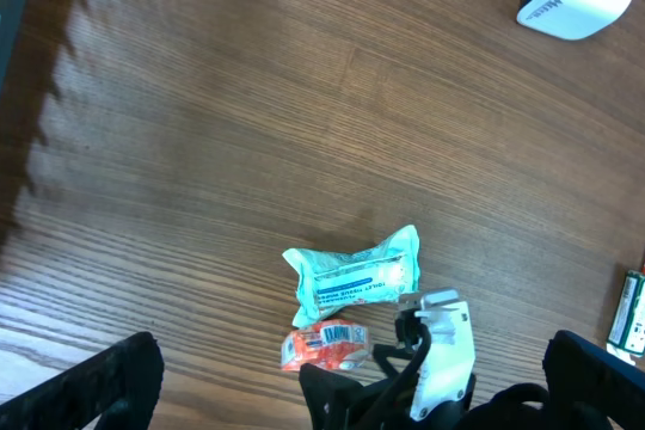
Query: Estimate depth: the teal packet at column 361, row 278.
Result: 334 mm.
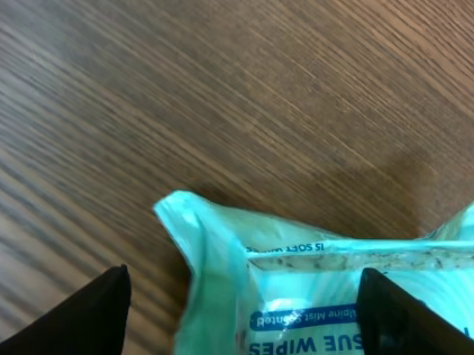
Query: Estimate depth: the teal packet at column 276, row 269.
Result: 90 mm.
